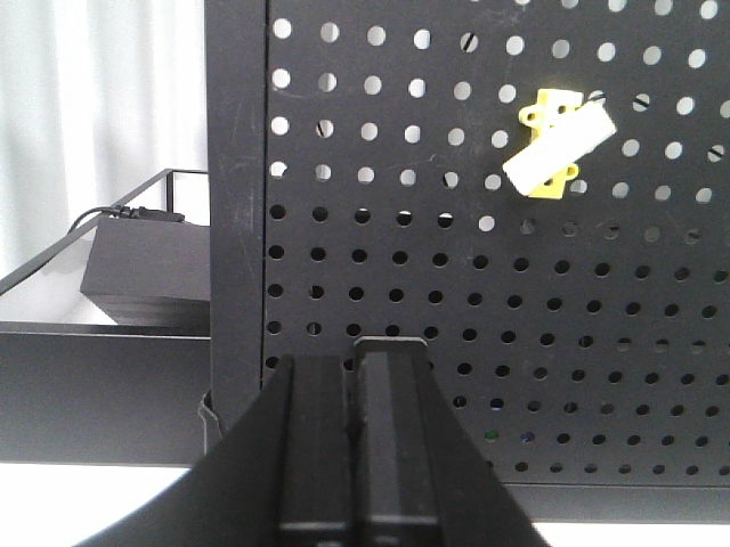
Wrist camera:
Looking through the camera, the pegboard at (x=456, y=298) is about 22 cm away.
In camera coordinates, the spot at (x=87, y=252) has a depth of 39 cm.
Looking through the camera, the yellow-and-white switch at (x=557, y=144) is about 19 cm away.
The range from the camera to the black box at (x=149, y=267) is 27 cm.
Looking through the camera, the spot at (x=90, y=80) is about 86 cm away.
